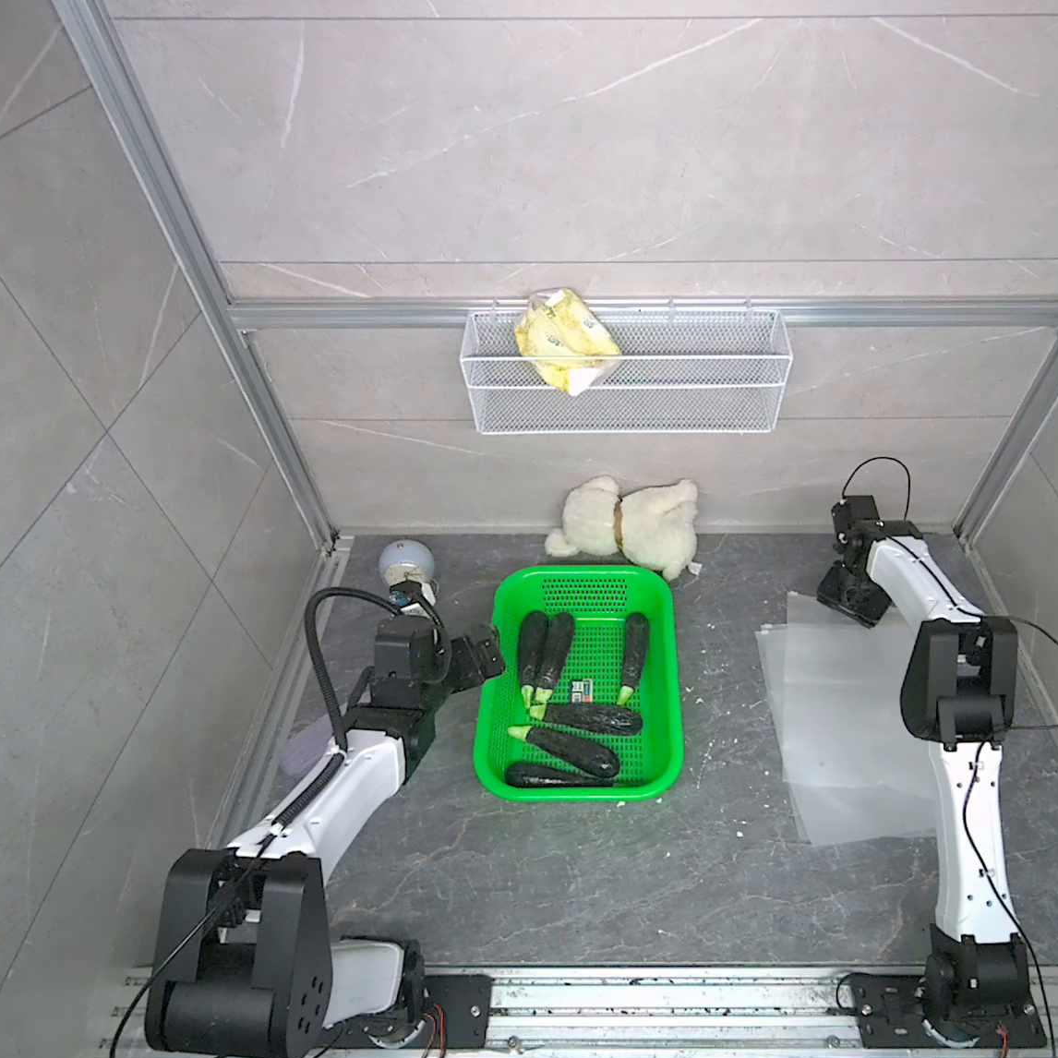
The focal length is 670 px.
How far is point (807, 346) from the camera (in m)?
0.986
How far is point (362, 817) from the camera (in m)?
0.556
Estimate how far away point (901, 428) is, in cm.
110.2
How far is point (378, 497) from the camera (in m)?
1.207
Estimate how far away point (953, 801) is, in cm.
67.9
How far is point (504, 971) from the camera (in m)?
0.786
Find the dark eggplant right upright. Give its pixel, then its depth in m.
(637, 626), 1.038 m
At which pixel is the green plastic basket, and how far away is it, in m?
(603, 603), 1.090 m
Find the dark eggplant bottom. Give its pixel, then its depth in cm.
(520, 775), 89.0 cm
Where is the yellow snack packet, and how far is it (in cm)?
(564, 338), 88.6 cm
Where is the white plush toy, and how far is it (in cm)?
(653, 528), 111.5 cm
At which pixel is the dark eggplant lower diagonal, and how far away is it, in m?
(563, 751), 0.917 m
